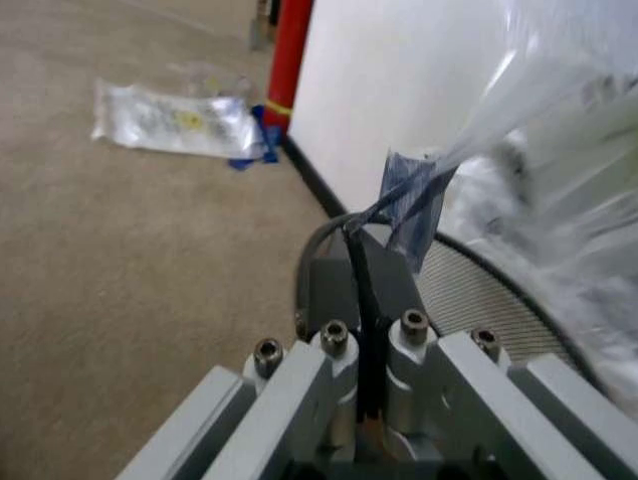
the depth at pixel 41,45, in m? 0.986 metres
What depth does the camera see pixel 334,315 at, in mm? 94 millimetres
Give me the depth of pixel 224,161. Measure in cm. 89.3 centimetres
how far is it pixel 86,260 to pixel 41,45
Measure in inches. 32.4 inches
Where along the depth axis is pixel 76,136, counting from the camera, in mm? 733 millimetres
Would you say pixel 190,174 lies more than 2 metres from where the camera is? No
